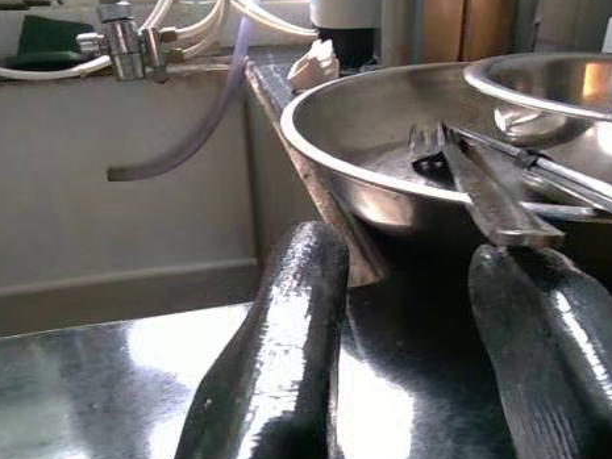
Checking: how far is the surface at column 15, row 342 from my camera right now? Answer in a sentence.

The scene depth at the surface at column 15, row 342 is 5.4 inches.

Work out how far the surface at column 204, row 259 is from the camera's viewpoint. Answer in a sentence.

The depth of the surface at column 204, row 259 is 22.8 inches.

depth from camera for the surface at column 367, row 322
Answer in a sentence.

The image puts the surface at column 367, row 322 at a depth of 5.5 inches.

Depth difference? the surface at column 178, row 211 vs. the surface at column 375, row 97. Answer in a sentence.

With the surface at column 375, row 97 set to zero depth, the surface at column 178, row 211 sits at 11.6 inches.

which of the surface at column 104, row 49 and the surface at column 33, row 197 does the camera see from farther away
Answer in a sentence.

Comparing the surface at column 104, row 49 with the surface at column 33, row 197, the object at greater depth is the surface at column 33, row 197.

